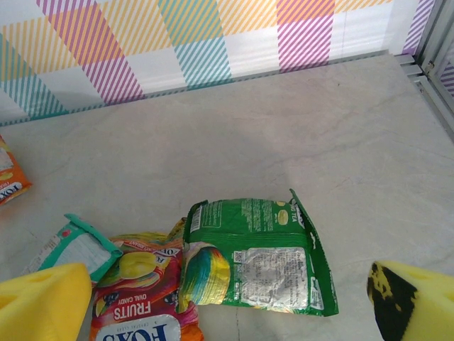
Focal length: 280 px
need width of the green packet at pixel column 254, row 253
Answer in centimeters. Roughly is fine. 15
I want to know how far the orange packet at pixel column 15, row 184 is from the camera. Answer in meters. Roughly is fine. 0.43
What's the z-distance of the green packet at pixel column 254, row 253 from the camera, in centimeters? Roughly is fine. 29
